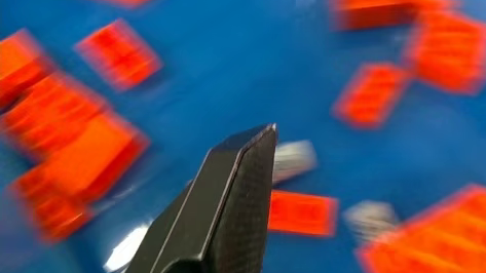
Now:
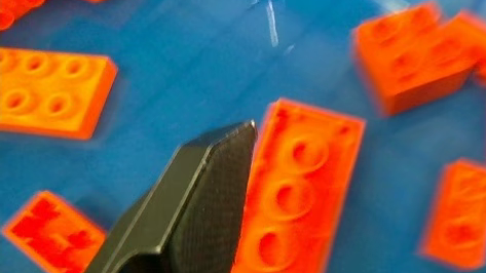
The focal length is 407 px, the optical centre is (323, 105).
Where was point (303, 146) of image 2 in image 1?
moved
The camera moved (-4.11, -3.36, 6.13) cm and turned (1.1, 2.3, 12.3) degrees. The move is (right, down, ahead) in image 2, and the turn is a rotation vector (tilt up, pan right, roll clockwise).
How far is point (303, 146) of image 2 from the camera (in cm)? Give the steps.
In image 1: it moved, so can't triangulate
Depth ≈ 14.8 cm
